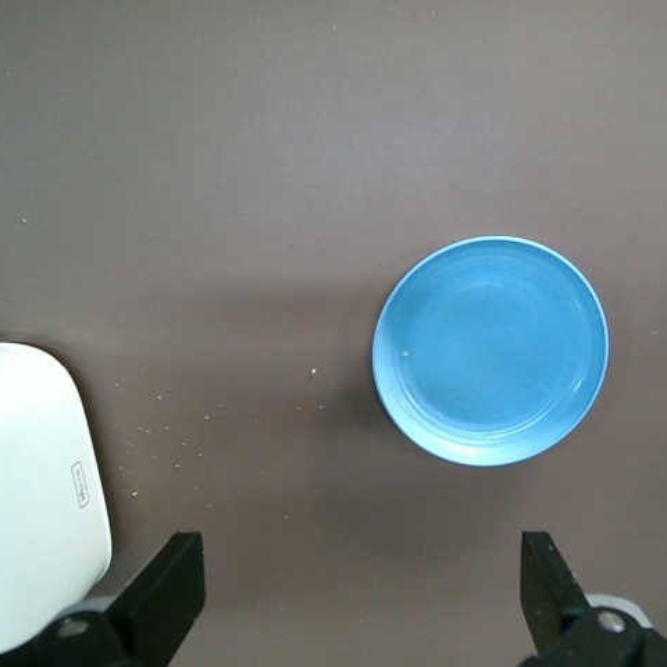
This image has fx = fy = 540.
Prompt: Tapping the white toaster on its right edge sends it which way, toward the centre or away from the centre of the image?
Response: away from the centre

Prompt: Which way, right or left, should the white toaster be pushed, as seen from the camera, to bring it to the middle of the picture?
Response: right

